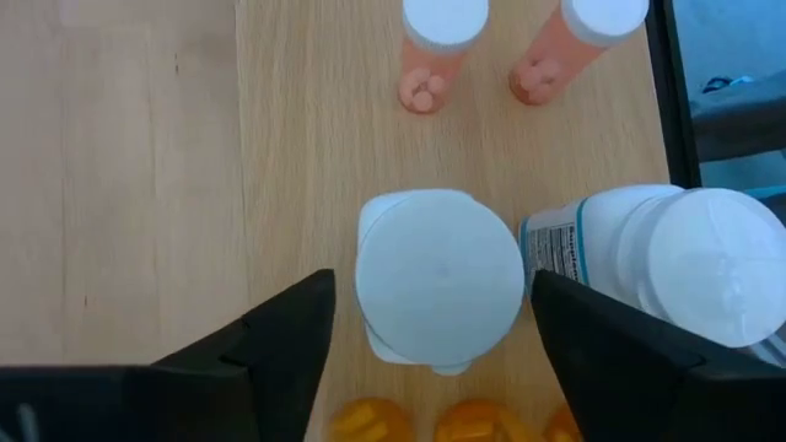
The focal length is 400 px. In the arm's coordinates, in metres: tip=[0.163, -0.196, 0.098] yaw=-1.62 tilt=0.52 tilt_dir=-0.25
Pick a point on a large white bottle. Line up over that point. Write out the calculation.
Large white bottle: at (440, 276)
Going straight down, the gripper lands at: (433, 294)
Offset right in the picture ≈ -0.003 m
Offset up in the picture ≈ 0.004 m
Picture right, in the arm's axes = (cos(yaw), sin(yaw)) = (cos(-1.62), sin(-1.62)) = (-0.049, -0.999)
Picture up, in the arm's axes = (-sin(yaw), cos(yaw)) = (0.999, -0.049)
Move = offset right · picture right + offset up · picture up = -0.003 · (-0.049, -0.999) + 0.004 · (0.999, -0.049) = (0.004, 0.003) m
New position = tip + move = (0.163, -0.196) + (0.004, 0.003) = (0.167, -0.193) m
Length of the move = √(0.004² + 0.003²) = 0.005 m
Already lined up (within 0.02 m)? 0.005 < 0.02, so yes
